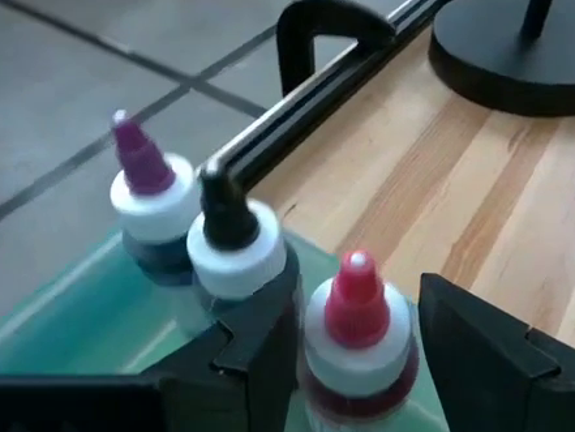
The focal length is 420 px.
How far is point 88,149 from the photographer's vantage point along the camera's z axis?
1.672 m

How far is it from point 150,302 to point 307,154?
13.6 cm

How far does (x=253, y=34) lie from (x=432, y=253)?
213.7cm

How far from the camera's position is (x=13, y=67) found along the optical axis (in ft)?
7.056

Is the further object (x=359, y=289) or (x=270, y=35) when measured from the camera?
(x=270, y=35)

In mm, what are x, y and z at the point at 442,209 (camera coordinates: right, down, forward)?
(93, -4, 243)

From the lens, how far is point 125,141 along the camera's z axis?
124 mm

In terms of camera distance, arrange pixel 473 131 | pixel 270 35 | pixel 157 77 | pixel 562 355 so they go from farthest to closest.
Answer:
1. pixel 270 35
2. pixel 157 77
3. pixel 473 131
4. pixel 562 355

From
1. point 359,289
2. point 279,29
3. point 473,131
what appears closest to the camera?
point 359,289

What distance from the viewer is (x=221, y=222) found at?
112mm

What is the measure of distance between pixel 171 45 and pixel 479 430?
2336mm

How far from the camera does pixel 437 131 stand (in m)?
0.287

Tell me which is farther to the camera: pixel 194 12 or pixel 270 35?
pixel 194 12

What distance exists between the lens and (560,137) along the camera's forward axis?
27.0 centimetres

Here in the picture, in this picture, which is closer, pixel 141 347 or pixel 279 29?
pixel 141 347

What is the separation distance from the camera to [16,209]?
1.500 meters

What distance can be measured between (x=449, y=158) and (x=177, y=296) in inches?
7.69

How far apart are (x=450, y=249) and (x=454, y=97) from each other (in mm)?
143

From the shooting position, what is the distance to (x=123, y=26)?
2.325m

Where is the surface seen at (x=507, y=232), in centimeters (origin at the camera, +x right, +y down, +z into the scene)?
(12.5, 1.0, 22.7)

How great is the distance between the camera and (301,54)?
35.9 centimetres

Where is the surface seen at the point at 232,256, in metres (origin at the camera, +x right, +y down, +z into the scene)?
(-0.014, 0.011, 0.117)

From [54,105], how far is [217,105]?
0.710 meters
